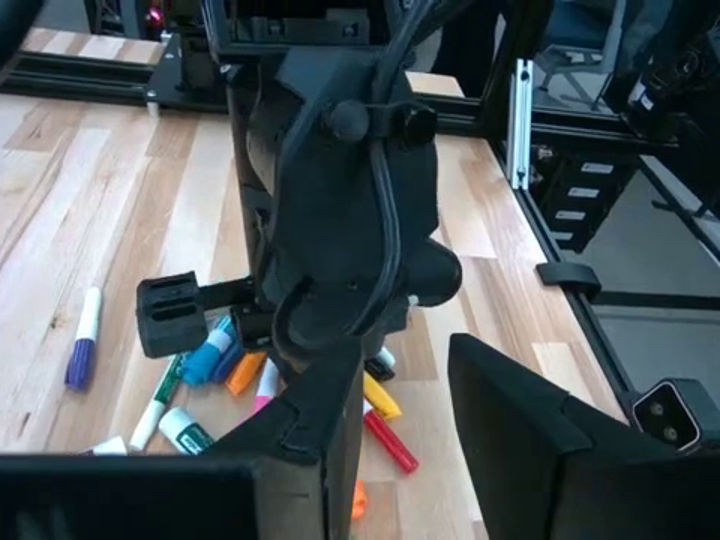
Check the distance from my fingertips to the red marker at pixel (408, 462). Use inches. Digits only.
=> 9
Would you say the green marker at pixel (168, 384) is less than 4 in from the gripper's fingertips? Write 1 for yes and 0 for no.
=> 0
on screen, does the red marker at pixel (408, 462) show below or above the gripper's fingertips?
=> below
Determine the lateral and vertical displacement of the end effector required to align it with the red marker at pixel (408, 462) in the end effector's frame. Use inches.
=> right: 1; down: 6
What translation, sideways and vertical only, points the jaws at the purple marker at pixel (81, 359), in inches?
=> left: 8; down: 4
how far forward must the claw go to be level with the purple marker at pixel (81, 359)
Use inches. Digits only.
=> 7
